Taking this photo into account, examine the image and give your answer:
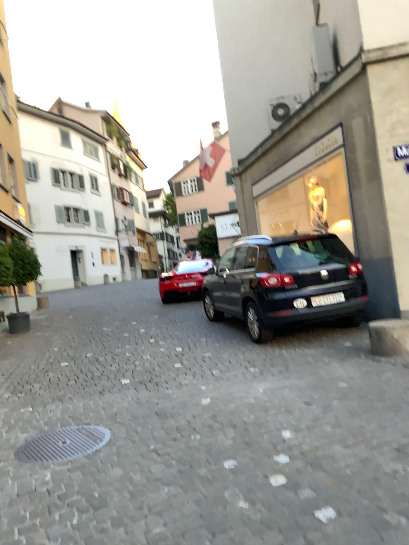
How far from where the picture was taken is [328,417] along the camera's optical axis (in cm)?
372

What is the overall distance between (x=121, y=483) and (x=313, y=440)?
139cm

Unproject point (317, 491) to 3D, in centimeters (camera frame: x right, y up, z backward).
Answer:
(65, -128, -254)

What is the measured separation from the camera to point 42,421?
411 centimetres

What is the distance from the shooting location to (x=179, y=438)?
3434 mm

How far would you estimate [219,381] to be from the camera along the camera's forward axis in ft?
16.4

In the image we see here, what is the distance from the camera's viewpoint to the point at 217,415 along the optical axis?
3900 millimetres

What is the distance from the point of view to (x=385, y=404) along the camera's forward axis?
3.97 m

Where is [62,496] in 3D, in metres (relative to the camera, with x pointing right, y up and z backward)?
(-0.86, -1.39, -2.70)

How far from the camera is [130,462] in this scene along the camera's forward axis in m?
3.09

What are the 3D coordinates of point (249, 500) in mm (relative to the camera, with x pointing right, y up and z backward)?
(255, -1305, -2498)

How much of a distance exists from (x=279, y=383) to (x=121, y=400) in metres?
1.66

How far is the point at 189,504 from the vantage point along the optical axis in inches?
98.4

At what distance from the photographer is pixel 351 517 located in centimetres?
229
